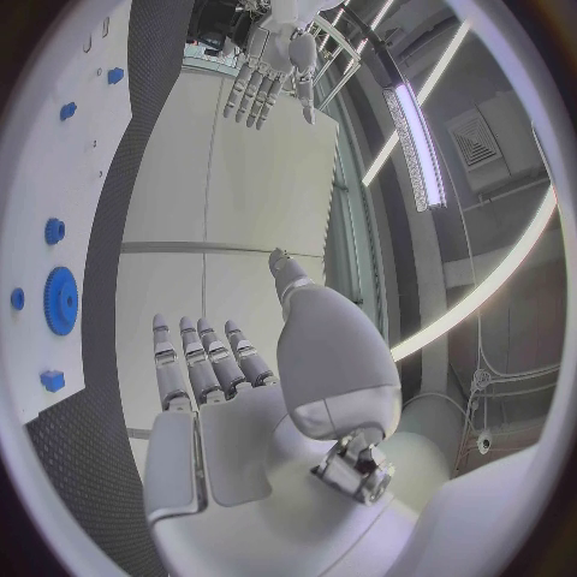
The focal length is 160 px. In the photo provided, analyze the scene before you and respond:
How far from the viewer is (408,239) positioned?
1.779m

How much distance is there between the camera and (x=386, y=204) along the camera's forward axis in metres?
1.959

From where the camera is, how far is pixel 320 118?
974 mm

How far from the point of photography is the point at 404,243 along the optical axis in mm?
1833

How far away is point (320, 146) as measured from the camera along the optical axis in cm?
104.1

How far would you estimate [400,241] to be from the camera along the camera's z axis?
73.89 inches

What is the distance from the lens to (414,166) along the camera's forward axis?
366 mm

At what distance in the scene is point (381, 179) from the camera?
192.5 cm
